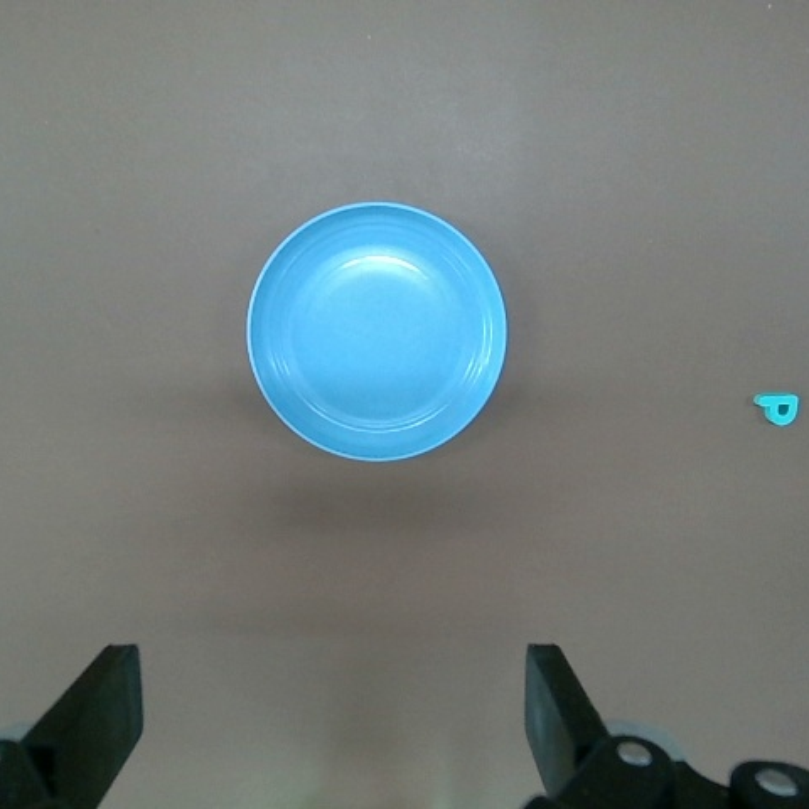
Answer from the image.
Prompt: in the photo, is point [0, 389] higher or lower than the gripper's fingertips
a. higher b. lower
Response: a

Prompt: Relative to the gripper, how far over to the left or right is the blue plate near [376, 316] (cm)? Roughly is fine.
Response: right 1 centimetre

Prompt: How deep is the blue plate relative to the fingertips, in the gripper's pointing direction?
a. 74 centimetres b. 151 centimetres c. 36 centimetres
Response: c

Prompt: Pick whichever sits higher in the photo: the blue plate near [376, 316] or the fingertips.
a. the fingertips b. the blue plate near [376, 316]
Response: b

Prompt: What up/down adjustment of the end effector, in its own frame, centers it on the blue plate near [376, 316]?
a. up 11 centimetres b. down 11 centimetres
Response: a

